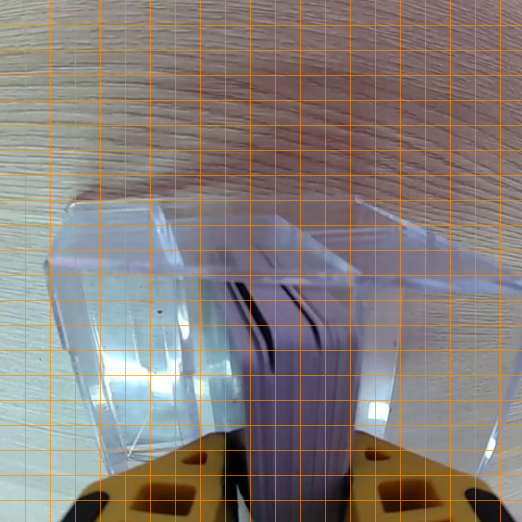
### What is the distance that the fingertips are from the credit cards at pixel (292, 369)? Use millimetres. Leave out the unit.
43

